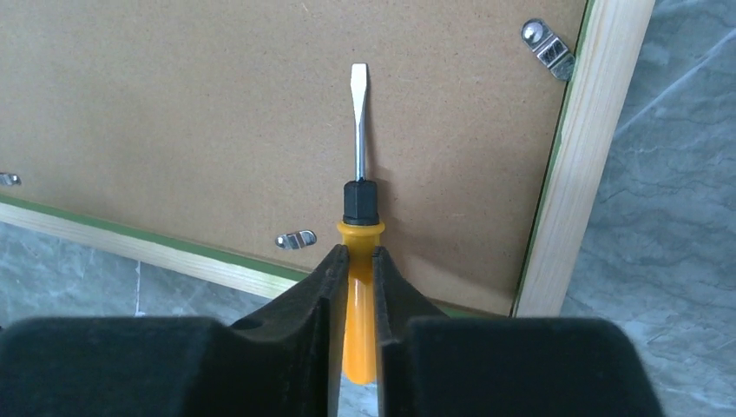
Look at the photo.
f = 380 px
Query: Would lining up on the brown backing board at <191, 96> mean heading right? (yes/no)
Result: No
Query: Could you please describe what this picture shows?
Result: A gripper is at the yellow handle of a flat-head screwdriver over the brown back of a wooden frame with small metal clips, which lies on a grey marbled surface.
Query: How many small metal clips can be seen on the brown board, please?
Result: Three clips
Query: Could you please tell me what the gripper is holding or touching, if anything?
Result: It appears to be holding a screwdriver by its yellow handle.
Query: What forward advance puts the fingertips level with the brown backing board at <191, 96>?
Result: 6.5 cm
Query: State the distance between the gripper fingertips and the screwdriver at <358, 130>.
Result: 4.8 cm
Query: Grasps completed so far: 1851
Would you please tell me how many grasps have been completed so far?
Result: 1851 grasps
